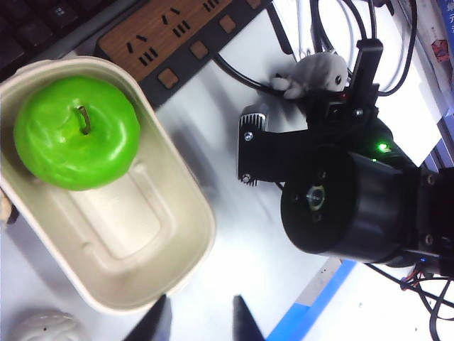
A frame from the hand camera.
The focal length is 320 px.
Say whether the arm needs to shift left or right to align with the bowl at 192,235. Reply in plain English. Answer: To line up with the bowl at 192,235, the gripper must shift left.
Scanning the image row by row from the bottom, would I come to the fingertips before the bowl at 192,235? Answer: Yes.
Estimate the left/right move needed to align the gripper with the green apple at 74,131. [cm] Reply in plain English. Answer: The TCP must translate sideways to align with the green apple at 74,131, by 9 centimeters to the left.
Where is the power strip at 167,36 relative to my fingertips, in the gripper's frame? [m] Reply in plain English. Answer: The fingertips will meet the power strip at 167,36 after a gripper-frame move of 0.05 meters to the left, 0.05 meters up and 0.24 meters forward.
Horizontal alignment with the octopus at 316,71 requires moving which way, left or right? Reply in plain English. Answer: The octopus at 316,71 lies to the gripper's right.
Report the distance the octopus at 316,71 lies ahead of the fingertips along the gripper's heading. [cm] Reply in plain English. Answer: Looking down the gripper's axis, the fingertips are behind the octopus at 316,71 by 27 centimeters.
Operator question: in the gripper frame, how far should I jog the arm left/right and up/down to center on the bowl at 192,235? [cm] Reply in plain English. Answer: The alignment correction needed for the bowl at 192,235 in the gripper frame is 3 centimeters to the left and 11 centimeters down.
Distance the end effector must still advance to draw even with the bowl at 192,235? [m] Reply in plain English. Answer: The along-axis distance from the fingertips to the bowl at 192,235 works out to 0.15 meters.
